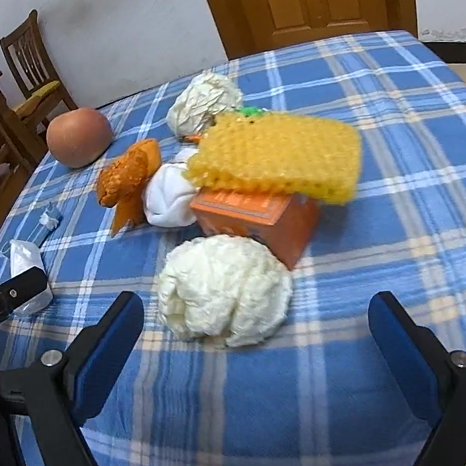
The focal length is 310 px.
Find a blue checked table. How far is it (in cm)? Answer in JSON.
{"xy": [429, 223], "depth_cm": 15.5}
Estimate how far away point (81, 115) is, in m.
0.288
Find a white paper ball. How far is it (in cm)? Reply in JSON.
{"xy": [225, 291], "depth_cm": 12.5}
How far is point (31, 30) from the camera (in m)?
1.184
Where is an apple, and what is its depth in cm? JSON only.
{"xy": [79, 137], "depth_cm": 28.5}
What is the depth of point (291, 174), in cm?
13.0
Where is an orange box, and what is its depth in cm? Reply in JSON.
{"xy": [260, 216], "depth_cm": 13.6}
